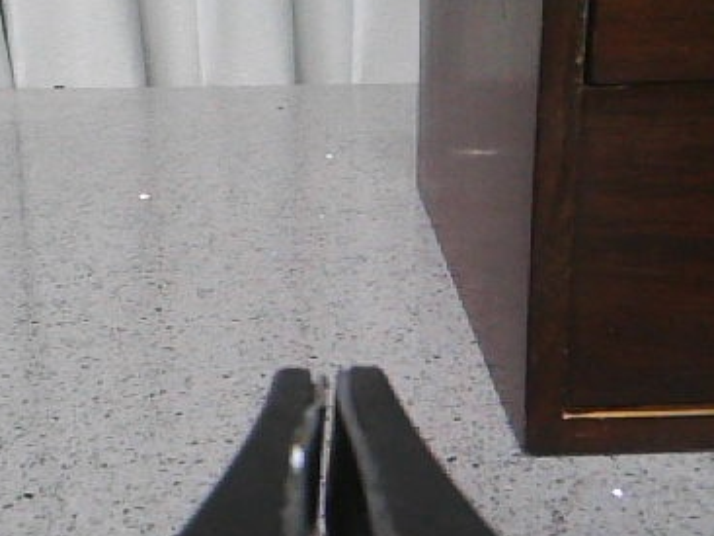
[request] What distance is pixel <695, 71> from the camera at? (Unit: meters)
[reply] Roughly 0.260 m.
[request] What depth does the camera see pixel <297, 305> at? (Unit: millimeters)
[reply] I'd say 401 mm.
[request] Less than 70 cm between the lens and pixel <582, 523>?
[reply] Yes
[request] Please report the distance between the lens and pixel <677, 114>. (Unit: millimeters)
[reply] I'd say 265 mm.
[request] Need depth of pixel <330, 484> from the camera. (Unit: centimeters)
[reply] Looks like 10.0 cm.
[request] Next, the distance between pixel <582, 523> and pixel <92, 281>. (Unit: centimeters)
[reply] Estimated: 23.8 cm.
